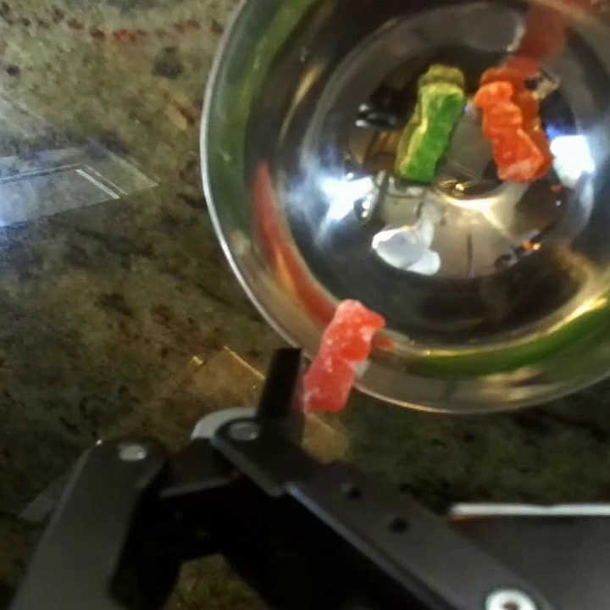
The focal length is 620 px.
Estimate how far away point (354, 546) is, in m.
0.081
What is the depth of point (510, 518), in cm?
9.6
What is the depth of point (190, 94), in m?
0.212
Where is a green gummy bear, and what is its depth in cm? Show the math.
Location: (432, 127)
Edges: (411, 180), (447, 82)
Size in pixels = sqrt((447 - 411)^2 + (180 - 82)^2) = 104 px
Actual size: about 3.0 cm
Depth = focal length * actual size / size in pixels = 620 * 3.0 / 104 = 17.9 cm
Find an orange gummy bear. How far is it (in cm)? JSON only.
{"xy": [516, 131], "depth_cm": 17.9}
